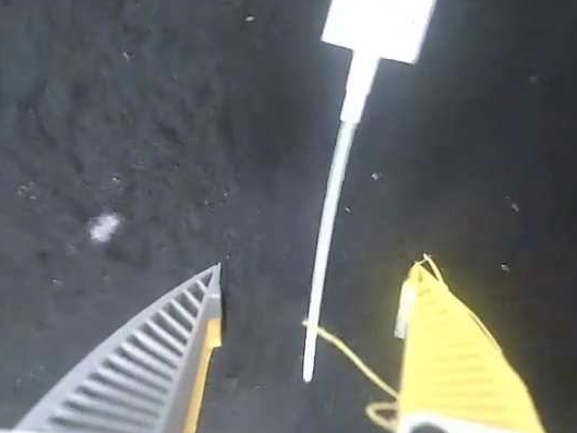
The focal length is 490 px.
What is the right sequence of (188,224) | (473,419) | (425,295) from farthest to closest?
(188,224), (425,295), (473,419)

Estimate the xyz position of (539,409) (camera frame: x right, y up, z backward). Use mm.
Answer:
(91, -70, -183)

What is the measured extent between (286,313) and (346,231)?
0.117 feet

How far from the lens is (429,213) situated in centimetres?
15.5

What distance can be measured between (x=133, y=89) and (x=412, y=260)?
100 millimetres

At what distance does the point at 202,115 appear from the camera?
142 mm

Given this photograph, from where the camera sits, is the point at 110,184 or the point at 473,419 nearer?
the point at 473,419

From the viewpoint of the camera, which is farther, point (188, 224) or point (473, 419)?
point (188, 224)

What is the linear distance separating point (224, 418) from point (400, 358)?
0.069m

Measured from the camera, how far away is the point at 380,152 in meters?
0.147

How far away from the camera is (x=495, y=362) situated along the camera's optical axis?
0.313ft

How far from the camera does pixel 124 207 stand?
153 mm

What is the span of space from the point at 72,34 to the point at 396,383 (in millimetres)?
153

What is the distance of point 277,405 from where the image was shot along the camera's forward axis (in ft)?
0.601

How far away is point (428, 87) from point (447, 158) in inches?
0.87

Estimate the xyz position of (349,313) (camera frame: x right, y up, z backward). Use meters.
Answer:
(0.021, -0.033, -0.169)

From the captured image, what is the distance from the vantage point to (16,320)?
16.8 cm

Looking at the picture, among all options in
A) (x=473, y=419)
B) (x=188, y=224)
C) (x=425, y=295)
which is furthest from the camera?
(x=188, y=224)

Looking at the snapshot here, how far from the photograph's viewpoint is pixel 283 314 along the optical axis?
0.169 metres

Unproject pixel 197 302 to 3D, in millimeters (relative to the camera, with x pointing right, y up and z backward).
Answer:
(-21, -20, -115)

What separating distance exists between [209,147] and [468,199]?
8.0 centimetres

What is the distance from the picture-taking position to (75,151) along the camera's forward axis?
0.478ft
